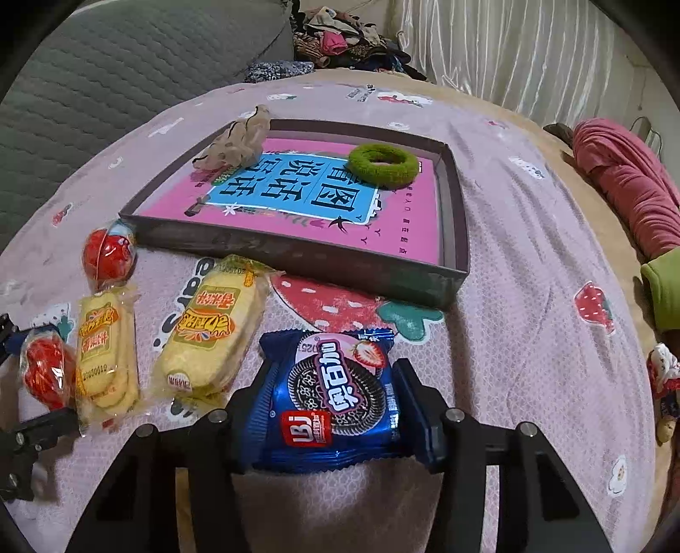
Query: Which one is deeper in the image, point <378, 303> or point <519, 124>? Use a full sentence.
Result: Looking at point <519, 124> and point <378, 303>, the one further back is point <519, 124>.
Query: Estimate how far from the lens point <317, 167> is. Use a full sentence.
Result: Point <317, 167> appears at a camera distance of 0.256 m.
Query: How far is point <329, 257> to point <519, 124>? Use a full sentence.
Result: distance from point <329, 257> to point <519, 124> is roughly 1.082 m
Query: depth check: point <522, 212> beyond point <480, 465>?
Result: Yes.
